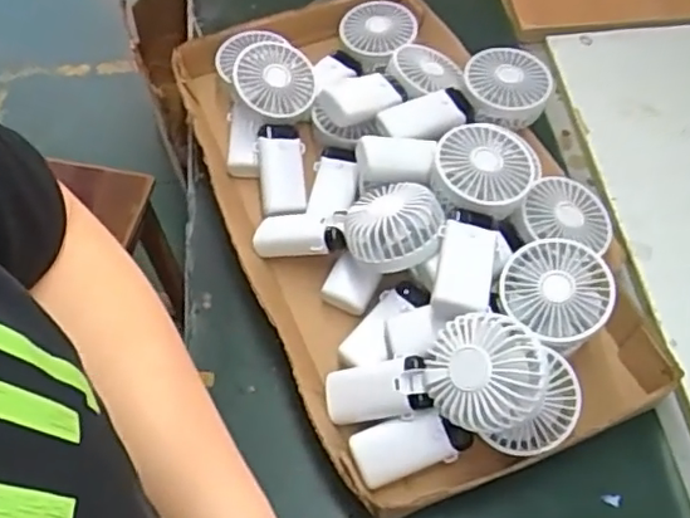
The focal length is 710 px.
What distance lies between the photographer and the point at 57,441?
0.199 meters

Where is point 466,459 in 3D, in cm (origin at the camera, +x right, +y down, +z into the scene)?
(9.7, 16.0, 56.8)

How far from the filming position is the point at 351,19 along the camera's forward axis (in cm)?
82.9

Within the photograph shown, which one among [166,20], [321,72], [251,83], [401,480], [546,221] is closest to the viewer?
[401,480]

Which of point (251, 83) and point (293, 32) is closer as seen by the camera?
point (251, 83)

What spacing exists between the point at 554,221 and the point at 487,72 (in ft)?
0.603

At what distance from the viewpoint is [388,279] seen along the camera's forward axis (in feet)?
2.086

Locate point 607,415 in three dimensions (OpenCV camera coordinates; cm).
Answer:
(20.8, 12.4, 56.5)

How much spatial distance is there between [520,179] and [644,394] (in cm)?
20.2

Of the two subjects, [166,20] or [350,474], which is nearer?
[350,474]

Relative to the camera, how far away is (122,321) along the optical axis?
0.357m

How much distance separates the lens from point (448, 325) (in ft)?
1.786

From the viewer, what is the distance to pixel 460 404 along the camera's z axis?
517 mm

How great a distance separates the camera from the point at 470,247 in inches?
23.42

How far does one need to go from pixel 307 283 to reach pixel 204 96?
0.979 feet

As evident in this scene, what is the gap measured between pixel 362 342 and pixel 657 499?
0.266 meters

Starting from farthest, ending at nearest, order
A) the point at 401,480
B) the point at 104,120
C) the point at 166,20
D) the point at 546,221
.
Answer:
the point at 104,120 → the point at 166,20 → the point at 546,221 → the point at 401,480

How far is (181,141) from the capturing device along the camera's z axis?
55.14 inches

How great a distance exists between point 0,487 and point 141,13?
56.51 inches

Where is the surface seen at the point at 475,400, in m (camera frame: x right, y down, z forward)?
(0.094, 0.102, 0.512)

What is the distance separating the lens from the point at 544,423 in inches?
22.29

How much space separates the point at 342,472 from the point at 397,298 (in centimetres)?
16.6

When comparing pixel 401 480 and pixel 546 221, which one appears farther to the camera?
pixel 546 221
